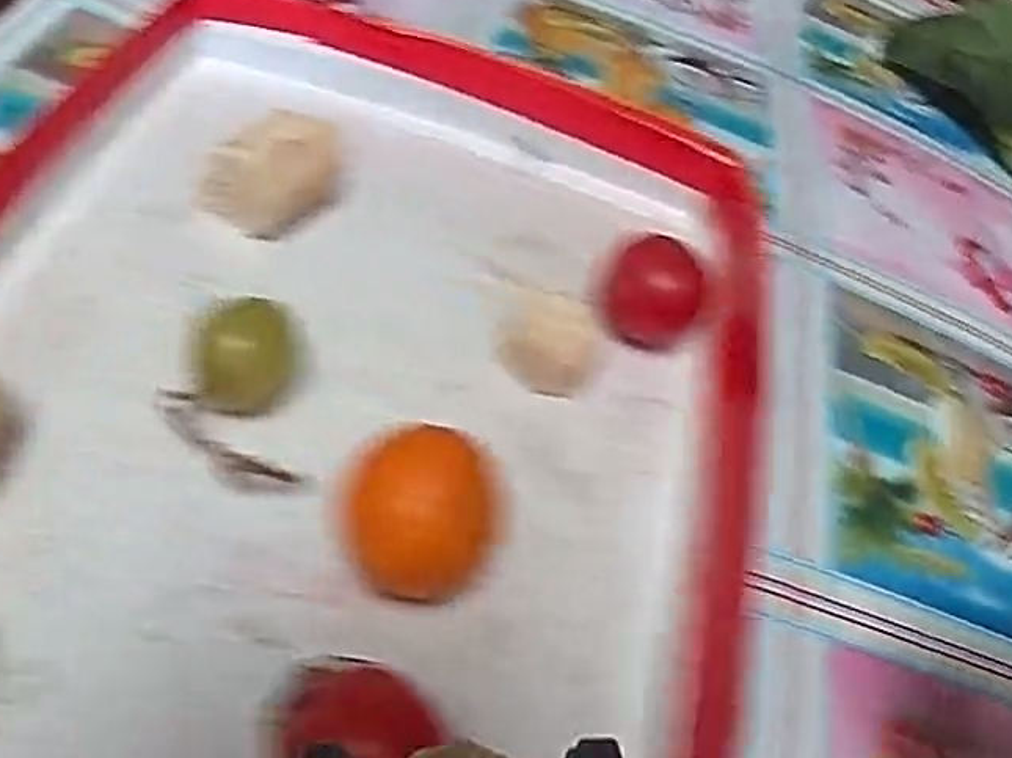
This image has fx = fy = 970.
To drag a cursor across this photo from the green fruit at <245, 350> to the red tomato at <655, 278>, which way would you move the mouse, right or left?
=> right
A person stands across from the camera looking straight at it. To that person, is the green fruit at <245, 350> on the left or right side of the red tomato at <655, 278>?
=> right
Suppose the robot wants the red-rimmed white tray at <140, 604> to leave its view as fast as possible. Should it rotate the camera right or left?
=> right
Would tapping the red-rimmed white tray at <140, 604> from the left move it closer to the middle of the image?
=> yes
